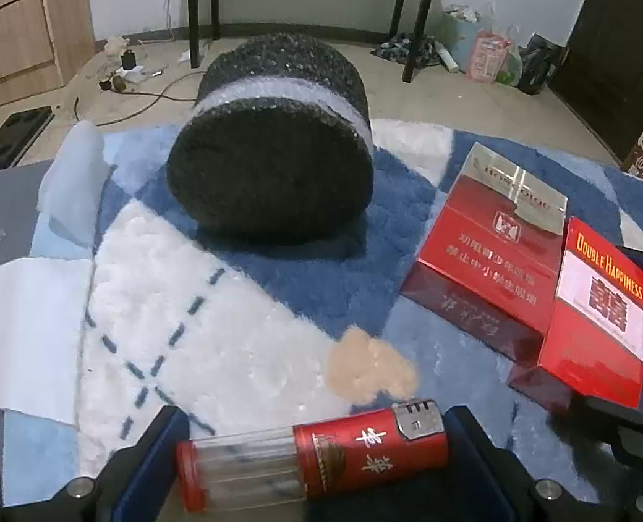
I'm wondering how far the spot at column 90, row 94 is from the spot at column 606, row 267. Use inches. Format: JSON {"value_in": 64.0}
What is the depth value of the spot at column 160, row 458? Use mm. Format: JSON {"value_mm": 84}
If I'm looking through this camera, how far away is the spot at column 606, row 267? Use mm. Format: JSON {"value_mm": 152}
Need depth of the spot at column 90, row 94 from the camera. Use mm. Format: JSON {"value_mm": 1200}
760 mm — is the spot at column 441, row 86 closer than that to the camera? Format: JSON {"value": false}
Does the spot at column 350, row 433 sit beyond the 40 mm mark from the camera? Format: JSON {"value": true}
